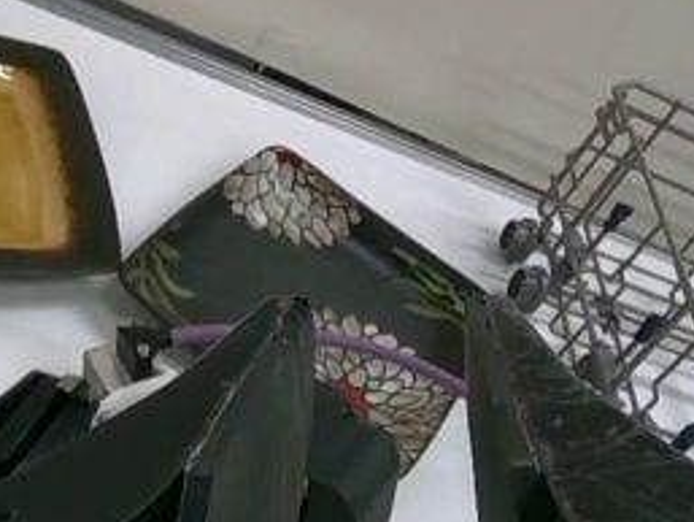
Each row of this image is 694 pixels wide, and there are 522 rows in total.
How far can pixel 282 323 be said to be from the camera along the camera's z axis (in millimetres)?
132

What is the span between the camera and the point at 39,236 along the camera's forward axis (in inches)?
22.37

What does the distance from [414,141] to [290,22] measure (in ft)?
0.450

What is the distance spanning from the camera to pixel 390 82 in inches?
32.66

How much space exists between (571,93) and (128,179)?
0.376 meters

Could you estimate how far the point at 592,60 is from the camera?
81.8cm

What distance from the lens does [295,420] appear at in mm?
129

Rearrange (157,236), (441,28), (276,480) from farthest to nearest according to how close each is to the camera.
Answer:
(441,28) > (157,236) > (276,480)

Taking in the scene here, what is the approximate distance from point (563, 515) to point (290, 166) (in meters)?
0.621

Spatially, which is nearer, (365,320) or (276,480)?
(276,480)

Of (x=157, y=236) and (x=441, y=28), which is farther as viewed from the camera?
(x=441, y=28)

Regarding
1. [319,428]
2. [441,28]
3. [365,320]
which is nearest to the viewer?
[319,428]

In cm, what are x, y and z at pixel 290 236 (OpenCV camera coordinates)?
(-3.4, -1.6, 66.1)

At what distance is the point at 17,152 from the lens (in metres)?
0.606

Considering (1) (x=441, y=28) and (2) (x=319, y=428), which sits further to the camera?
(1) (x=441, y=28)

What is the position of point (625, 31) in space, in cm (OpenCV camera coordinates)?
(21.7, -17.9, 80.2)

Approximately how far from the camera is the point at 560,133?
863 mm

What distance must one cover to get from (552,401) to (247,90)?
69.7cm

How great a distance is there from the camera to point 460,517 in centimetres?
58.2

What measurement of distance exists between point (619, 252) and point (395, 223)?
0.219m

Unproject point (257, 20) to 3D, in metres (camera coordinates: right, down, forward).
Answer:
(-0.066, -0.181, 0.792)

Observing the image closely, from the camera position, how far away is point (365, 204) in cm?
74.7

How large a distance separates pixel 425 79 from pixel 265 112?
0.139 m
